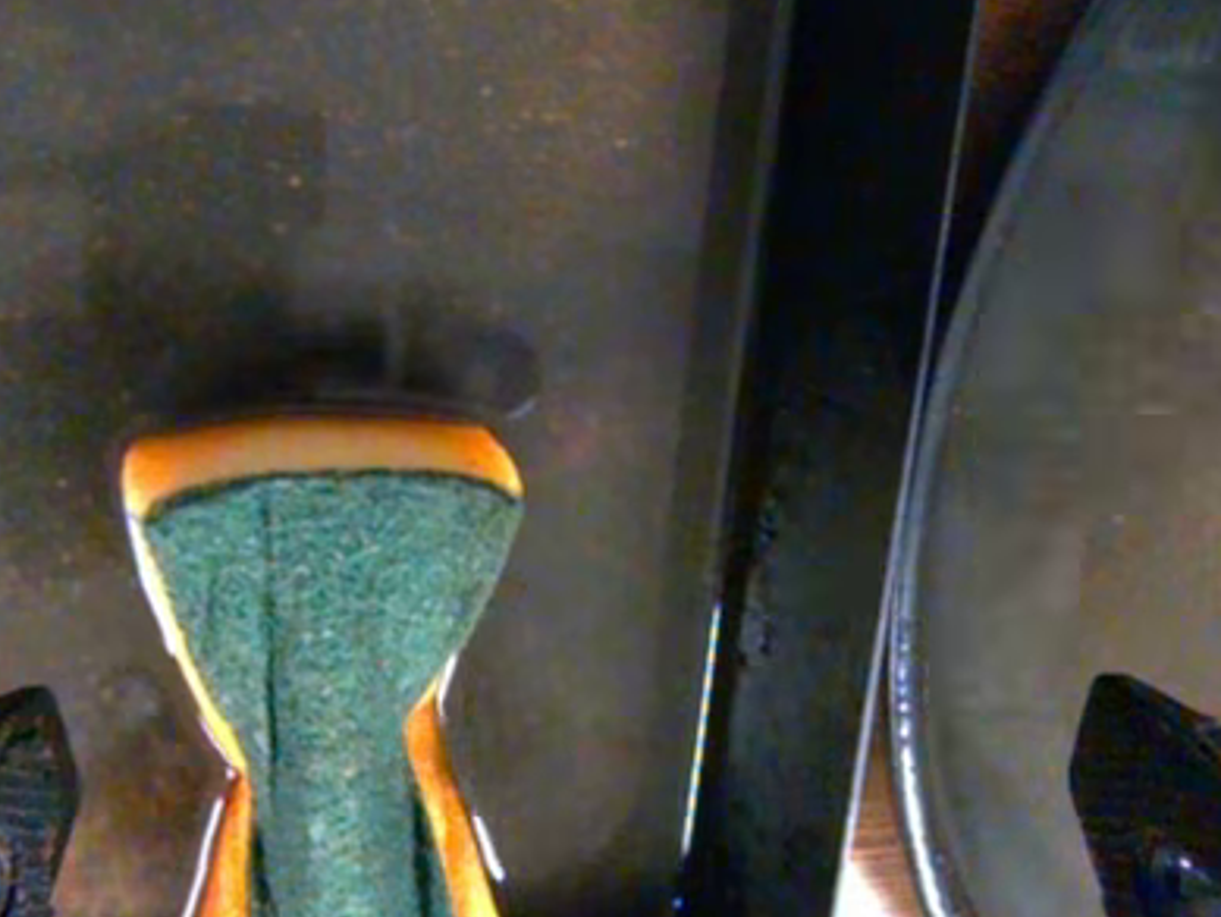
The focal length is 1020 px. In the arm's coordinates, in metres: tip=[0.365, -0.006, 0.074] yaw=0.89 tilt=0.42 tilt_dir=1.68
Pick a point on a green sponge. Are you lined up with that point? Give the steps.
Green sponge: pixel (331, 569)
Where the gripper would land: (467, 568)
Gap right in the image ≈ -0.019 m
Gap up in the image ≈ 0.003 m
Image right, in the arm's axes = (cos(yaw), sin(yaw)) = (cos(0.89), sin(0.89)) = (0.629, 0.777)
Image up, in the arm's axes = (-sin(yaw), cos(yaw)) = (-0.777, 0.629)
Move = gap right × image right + gap up × image up = -0.019 × (0.629, 0.777) + 0.003 × (-0.777, 0.629) = (-0.014, -0.013) m
New position = tip + move = (0.365, -0.006) + (-0.014, -0.013) = (0.351, -0.019) m
Length of the move = √((-0.014)² + (-0.013)²) = 0.019 m
Lined up (within 0.02 m)? 0.019 < 0.02, so yes
